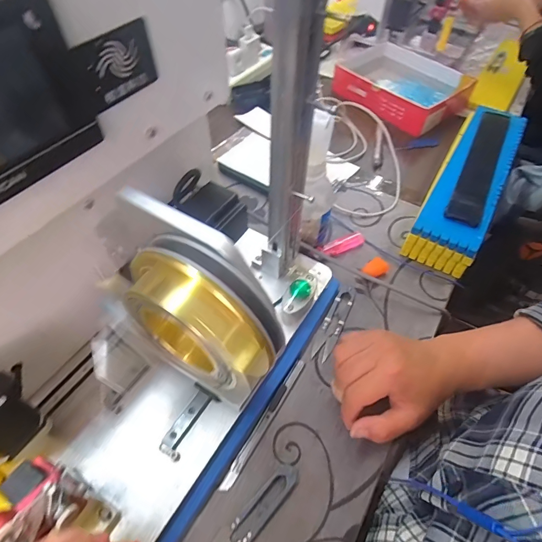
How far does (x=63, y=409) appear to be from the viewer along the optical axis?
0.34 meters

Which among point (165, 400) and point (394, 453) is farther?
point (394, 453)

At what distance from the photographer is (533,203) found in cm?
69.3

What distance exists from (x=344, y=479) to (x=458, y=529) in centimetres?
12.9

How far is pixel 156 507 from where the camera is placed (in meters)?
0.30

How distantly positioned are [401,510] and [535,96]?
0.81m

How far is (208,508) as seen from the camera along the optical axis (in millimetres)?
317

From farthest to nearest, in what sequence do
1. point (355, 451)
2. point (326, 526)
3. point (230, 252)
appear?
point (355, 451)
point (326, 526)
point (230, 252)

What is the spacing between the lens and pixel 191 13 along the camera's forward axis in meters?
0.28

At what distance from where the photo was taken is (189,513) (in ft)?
1.02

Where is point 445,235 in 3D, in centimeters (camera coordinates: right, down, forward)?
(21.3, -4.4, 44.7)

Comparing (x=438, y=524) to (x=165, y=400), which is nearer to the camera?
(x=438, y=524)

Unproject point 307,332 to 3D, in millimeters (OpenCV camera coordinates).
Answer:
(42, 70, 418)

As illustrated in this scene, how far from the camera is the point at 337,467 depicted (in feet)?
1.11

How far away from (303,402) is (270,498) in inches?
3.57

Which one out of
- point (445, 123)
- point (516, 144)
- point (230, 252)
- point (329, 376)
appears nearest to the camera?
point (230, 252)

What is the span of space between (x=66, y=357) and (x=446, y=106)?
0.71m

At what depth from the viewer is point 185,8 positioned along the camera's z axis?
0.892 ft

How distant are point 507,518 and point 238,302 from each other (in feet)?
0.60

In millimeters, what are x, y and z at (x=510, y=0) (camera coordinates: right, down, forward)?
(436, -492, 666)

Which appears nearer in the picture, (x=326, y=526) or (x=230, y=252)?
(x=230, y=252)

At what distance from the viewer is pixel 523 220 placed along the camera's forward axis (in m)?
0.72

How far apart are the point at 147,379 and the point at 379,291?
0.29m
